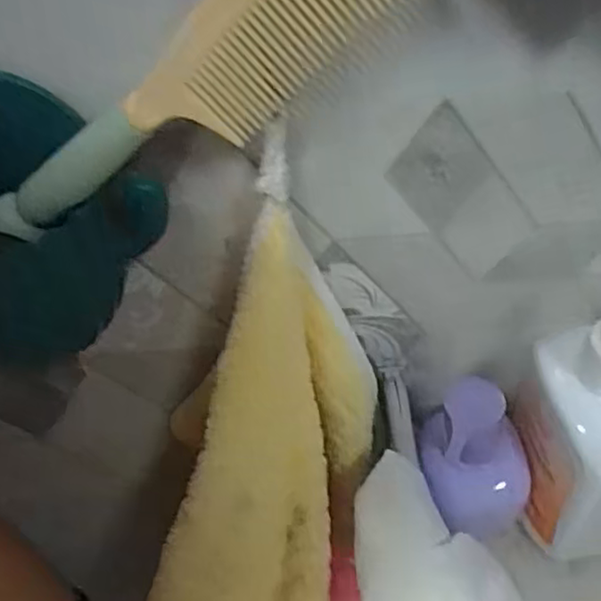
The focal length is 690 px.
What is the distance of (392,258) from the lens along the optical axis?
0.34 metres

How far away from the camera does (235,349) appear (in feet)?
1.03

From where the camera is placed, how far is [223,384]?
12.61 inches

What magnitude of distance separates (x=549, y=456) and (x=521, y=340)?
0.220 ft

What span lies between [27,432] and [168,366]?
11.3cm

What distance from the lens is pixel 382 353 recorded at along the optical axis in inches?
15.70

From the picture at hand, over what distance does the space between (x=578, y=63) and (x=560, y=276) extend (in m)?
0.12

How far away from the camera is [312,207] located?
0.32 m

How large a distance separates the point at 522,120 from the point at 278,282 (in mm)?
124

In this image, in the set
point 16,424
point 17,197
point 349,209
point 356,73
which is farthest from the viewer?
point 16,424

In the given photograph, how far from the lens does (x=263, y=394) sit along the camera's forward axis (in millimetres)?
329

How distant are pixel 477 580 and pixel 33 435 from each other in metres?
0.28

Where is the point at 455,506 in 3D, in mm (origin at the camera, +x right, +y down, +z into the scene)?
(83, 111, 375)

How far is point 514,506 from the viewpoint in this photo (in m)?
0.39

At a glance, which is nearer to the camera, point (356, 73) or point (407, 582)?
point (356, 73)

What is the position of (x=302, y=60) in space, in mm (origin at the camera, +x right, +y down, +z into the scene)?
(1, -89, 254)

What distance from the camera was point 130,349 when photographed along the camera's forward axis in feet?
1.29

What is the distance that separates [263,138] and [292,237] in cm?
4.8

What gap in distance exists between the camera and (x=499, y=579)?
0.35m

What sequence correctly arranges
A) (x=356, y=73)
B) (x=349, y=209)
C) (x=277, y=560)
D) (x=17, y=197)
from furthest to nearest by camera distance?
(x=277, y=560), (x=349, y=209), (x=17, y=197), (x=356, y=73)

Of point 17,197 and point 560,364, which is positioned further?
point 560,364

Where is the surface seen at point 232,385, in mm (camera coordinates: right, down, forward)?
(-31, 39, 322)

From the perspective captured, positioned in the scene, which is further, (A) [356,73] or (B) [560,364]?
(B) [560,364]
